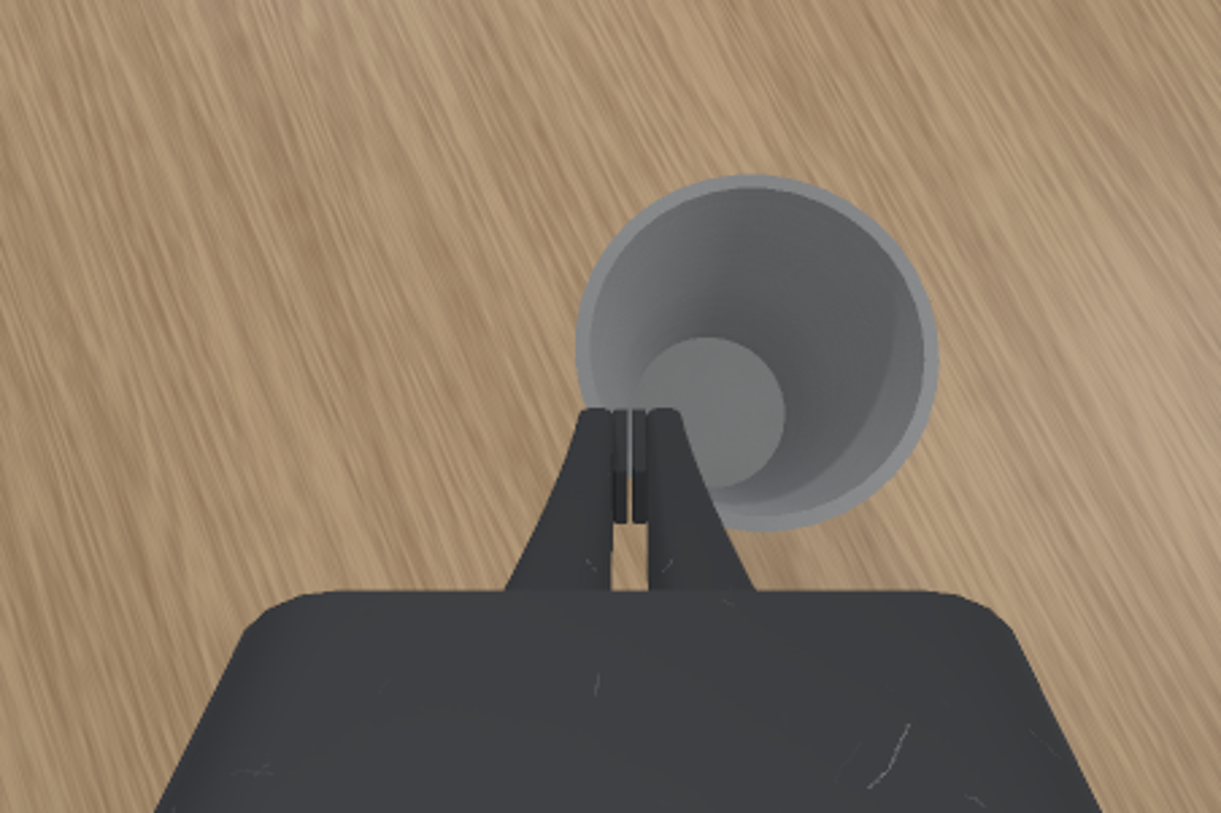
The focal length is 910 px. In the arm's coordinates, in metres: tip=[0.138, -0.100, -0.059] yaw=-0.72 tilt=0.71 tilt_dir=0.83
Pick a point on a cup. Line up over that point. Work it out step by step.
Cup: pixel (765, 344)
Spot straight below the gripper: (627, 448)
Gap right in the image: about 0.041 m
Gap up in the image: about 0.038 m
Image right, in the arm's axes = (cos(yaw), sin(yaw)) = (cos(-0.72), sin(-0.72)) = (0.752, -0.659)
Image up, in the arm's axes = (-sin(yaw), cos(yaw)) = (0.659, 0.752)
Move = gap right * image right + gap up * image up = 0.041 * (0.752, -0.659) + 0.038 * (0.659, 0.752) = (0.056, 0.002) m
Goal = tip + move = (0.138, -0.100) + (0.056, 0.002) = (0.194, -0.098) m
Length of the move = sqrt(0.056^2 + 0.002^2) = 0.056 m
Lined up before the move (within 0.02 m)? 0.056 >= 0.02, so no
